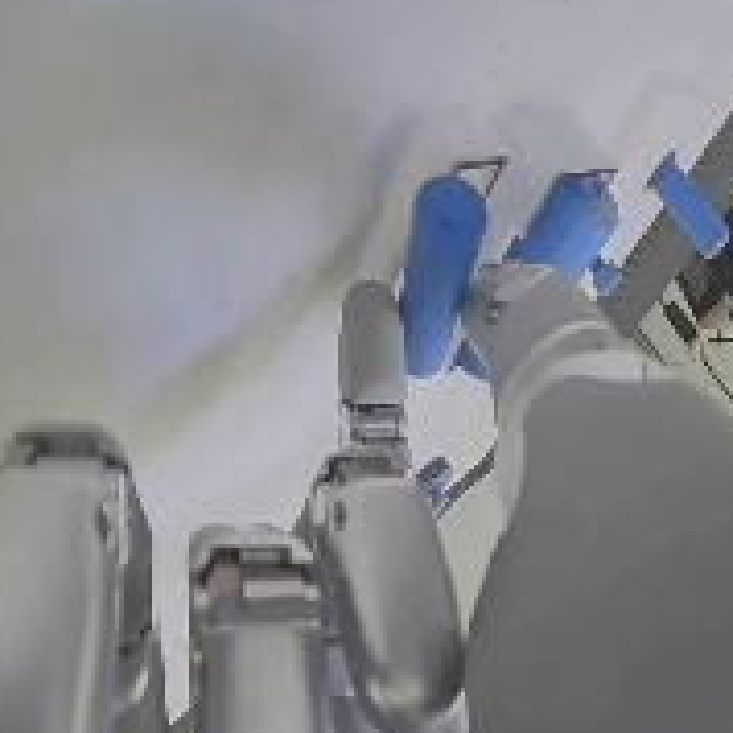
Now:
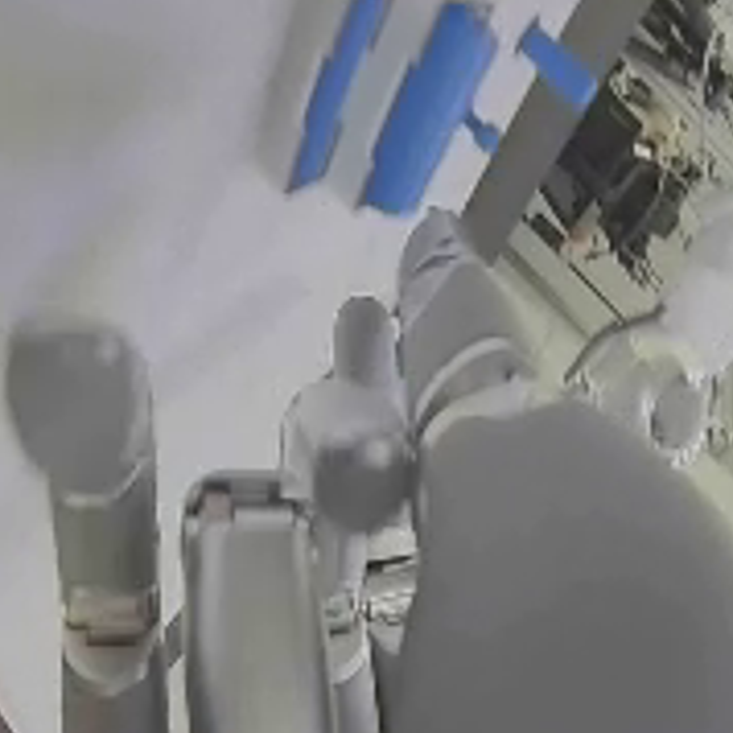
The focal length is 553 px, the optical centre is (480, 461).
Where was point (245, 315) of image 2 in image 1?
[328, 442]
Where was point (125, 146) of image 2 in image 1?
[182, 333]
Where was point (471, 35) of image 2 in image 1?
[588, 206]
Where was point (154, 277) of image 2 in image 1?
[223, 430]
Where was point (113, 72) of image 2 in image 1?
[160, 274]
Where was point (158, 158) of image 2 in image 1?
[221, 338]
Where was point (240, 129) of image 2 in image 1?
[318, 299]
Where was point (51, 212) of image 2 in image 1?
[103, 396]
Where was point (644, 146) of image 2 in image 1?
out of view
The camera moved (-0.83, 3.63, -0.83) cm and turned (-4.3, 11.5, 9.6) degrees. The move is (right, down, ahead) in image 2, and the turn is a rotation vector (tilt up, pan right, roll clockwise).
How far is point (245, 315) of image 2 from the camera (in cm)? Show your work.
Same point in image 1: (328, 442)
Lens distortion: too large to triangulate
Depth by eye ≈ 19.3 cm
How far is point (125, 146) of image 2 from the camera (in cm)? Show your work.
Same point in image 1: (182, 333)
Lens distortion: too large to triangulate
Depth by eye ≈ 9.3 cm
